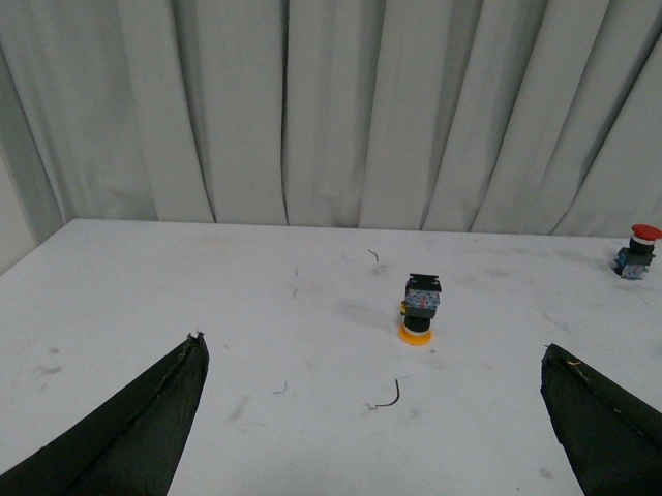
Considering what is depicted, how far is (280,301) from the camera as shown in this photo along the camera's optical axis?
1.761 feet

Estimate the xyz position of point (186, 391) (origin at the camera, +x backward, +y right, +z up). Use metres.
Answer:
(-0.088, -0.031, -0.029)

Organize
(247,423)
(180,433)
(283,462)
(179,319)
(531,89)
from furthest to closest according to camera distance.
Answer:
1. (531,89)
2. (179,319)
3. (247,423)
4. (283,462)
5. (180,433)

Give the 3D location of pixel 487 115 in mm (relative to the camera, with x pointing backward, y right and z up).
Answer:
(-586, 223, 199)

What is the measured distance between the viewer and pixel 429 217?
2.292 feet

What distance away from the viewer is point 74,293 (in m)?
0.536

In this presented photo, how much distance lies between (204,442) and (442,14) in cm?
54.6

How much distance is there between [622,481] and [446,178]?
60.6cm

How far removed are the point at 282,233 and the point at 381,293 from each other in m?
0.219

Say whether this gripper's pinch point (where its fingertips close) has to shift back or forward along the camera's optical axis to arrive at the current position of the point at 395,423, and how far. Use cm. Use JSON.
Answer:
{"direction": "forward", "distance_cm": 28.2}

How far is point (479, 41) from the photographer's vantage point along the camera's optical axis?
521mm

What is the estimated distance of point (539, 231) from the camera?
71.6 centimetres

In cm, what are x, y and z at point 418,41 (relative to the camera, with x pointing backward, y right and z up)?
(-52.4, 11.1, 27.2)

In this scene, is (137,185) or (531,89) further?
(137,185)

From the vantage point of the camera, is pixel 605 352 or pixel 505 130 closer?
pixel 605 352

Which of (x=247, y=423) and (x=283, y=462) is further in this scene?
(x=247, y=423)

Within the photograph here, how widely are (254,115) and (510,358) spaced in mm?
457

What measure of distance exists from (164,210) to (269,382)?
0.399m

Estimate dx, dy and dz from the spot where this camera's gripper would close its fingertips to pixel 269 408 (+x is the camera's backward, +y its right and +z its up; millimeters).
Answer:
(-290, -68, -126)

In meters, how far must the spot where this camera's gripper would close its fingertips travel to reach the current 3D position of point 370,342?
0.385

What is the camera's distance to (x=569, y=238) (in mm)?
717

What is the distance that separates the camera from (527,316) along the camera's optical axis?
529 mm

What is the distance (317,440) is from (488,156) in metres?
0.481

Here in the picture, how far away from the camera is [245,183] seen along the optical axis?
0.651 m

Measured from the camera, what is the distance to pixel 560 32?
507 millimetres

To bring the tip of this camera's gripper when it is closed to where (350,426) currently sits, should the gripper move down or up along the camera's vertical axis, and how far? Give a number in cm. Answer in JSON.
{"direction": "down", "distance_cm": 13.8}

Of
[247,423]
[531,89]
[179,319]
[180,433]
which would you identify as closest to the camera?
[180,433]
